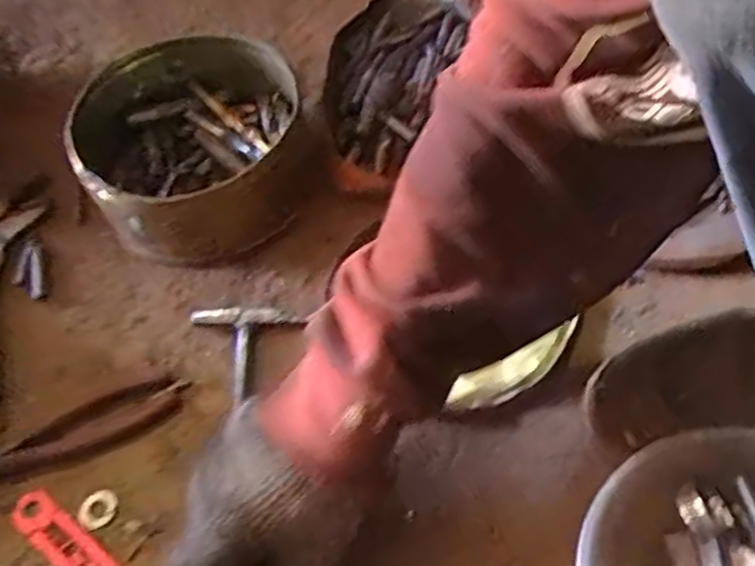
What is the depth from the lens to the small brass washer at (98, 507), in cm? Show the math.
Edge pixels: (77, 511), (118, 511)
True span across the line of sight ≈ 2.6 cm
Span in pixels = 118 - 77 = 41 px
Focal length ≈ 680 px
Depth = focal length * true span / span in pixels = 680 * 2.6 / 41 = 43.1 cm
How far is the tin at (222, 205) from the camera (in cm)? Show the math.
Edge pixels: (62, 140), (313, 140)
True span across the line of sight ≈ 20.8 cm
Span in pixels = 313 - 62 = 251 px
Depth = focal length * true span / span in pixels = 680 * 20.8 / 251 = 56.4 cm
